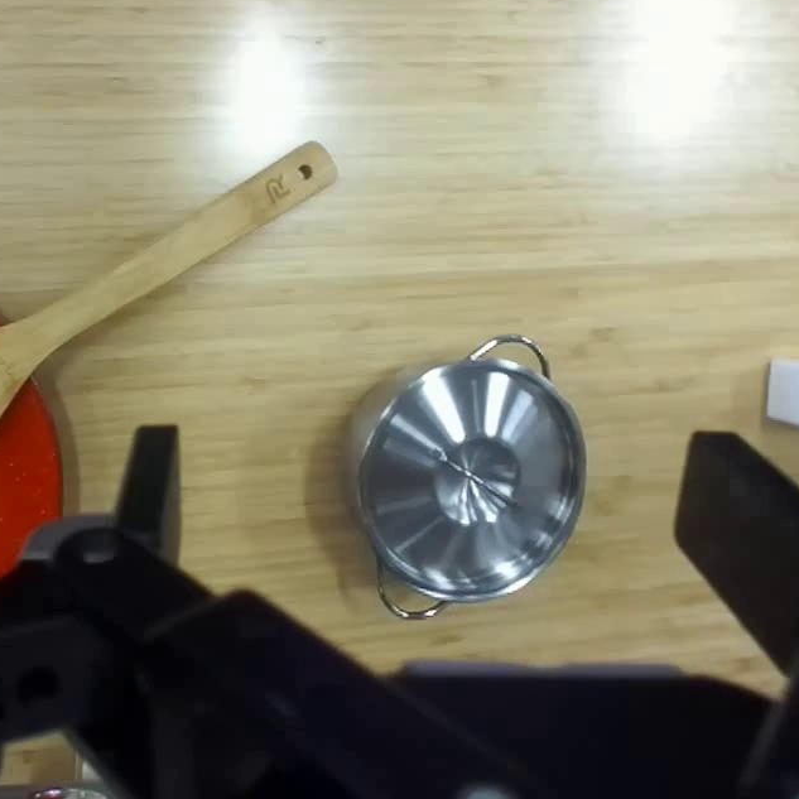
Hey, how wide's the lidded steel pot, in millimetres?
Around 122 millimeters across.
Find the depth of the lidded steel pot. Use millimetres.
Close to 454 millimeters.
